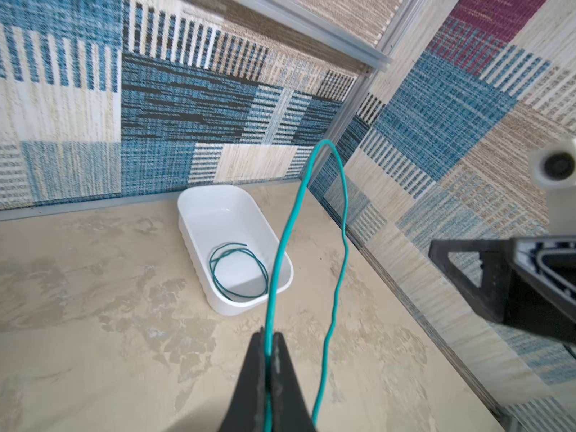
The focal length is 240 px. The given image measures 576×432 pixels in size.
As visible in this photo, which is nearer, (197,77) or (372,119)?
(197,77)

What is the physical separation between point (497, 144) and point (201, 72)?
1.923ft

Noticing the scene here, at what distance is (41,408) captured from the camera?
248 millimetres

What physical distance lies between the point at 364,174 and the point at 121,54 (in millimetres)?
617

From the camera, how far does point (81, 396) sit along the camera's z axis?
10.59 inches

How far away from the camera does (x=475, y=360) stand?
1.983 ft

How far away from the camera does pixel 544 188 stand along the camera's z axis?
0.214m

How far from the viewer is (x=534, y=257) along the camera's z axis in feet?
0.480

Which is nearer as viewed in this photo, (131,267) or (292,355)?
(131,267)

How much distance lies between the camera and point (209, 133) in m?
0.510

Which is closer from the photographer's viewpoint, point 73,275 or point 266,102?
point 73,275

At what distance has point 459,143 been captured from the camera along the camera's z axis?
55.4 centimetres

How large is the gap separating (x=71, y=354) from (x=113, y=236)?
175 mm

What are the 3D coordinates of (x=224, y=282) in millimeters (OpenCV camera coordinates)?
(-119, 114, 442)

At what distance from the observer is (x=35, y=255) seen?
0.329m

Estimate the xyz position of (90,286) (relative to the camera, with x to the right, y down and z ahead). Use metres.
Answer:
(-0.293, 0.097, 0.339)

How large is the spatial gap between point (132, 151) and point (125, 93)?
10.4 centimetres
